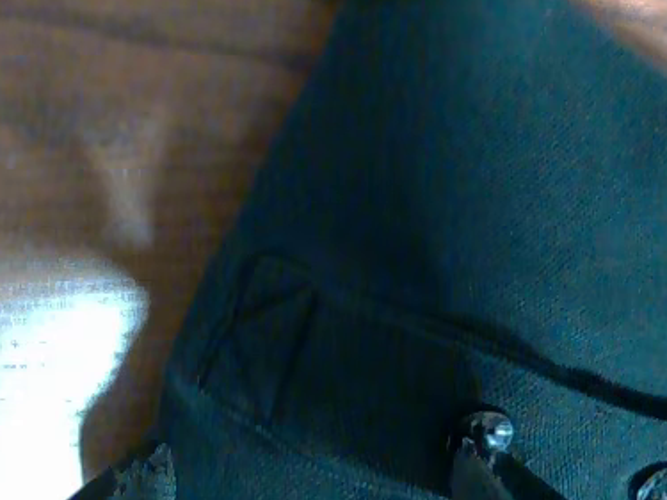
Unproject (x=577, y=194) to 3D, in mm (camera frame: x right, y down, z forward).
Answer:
(60, -14, 146)

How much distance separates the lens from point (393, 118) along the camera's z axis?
12.7 centimetres

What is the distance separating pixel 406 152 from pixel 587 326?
67 millimetres

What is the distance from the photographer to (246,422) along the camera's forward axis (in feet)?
0.396

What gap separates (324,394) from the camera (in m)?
0.122

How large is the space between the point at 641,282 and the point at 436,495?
81 mm

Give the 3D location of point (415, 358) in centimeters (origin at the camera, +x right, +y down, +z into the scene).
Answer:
(1.8, 2.4, 12.7)

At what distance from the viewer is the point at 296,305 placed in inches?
4.87

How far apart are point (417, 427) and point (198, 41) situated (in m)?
0.093

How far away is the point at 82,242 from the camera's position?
4.68 inches

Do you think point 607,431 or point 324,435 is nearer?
point 324,435

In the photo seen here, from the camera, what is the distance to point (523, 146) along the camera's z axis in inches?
5.44

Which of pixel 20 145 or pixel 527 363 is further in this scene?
pixel 527 363

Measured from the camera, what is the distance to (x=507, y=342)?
5.42 inches

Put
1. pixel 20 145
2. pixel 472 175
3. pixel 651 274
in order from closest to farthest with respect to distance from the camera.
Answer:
1. pixel 20 145
2. pixel 472 175
3. pixel 651 274

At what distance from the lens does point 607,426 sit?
5.66 inches

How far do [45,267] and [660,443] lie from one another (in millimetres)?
158

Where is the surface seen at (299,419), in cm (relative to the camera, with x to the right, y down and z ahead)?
(-0.7, 3.6, 12.1)

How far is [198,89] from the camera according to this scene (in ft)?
0.394

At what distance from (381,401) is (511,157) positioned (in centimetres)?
6.4

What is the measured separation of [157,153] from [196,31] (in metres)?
0.026

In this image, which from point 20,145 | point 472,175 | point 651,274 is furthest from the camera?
point 651,274

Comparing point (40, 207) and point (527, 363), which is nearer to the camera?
point (40, 207)
